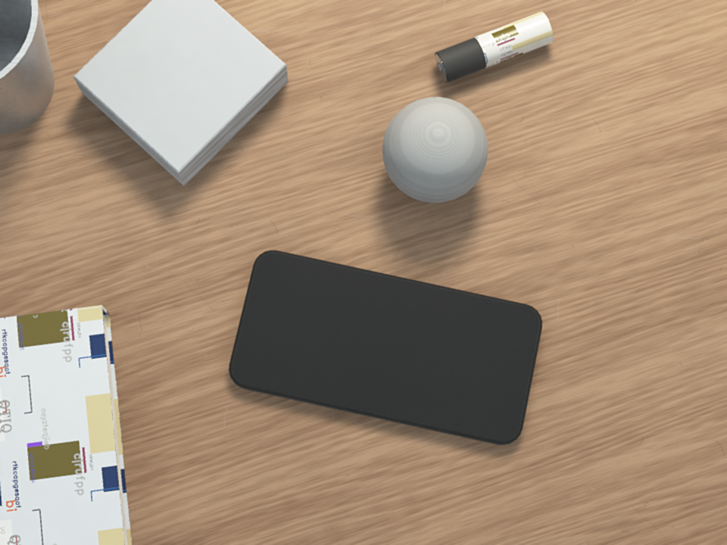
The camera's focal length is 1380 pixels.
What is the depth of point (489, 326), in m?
0.740
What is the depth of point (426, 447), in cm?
73.5
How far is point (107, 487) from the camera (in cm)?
70.4
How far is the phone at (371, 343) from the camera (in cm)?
73.6
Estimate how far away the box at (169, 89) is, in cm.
75.1
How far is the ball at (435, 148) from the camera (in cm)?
71.6
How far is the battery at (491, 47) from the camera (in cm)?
77.0
